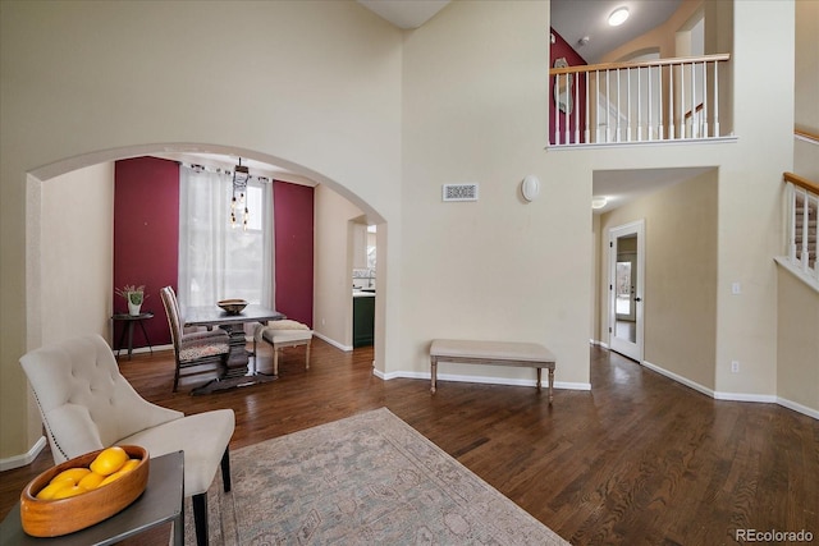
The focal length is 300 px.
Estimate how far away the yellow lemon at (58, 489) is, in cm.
83.8
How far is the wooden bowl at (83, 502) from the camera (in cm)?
81.3
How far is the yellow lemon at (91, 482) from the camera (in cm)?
88.4
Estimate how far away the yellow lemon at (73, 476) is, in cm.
89.8
